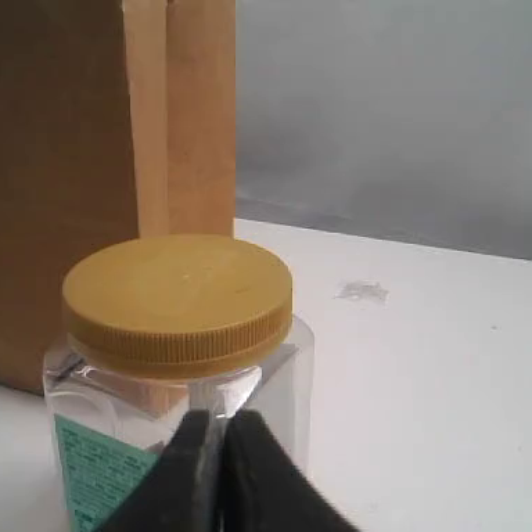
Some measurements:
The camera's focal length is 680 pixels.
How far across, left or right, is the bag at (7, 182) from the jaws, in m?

0.117 meters left or so.

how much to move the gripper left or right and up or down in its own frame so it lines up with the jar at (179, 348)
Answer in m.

Move the gripper 0.011 meters left and 0.023 meters down.

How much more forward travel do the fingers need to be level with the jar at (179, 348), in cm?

I'd say 11.6 centimeters.

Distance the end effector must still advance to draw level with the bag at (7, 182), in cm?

30.1 centimeters from the fingertips.

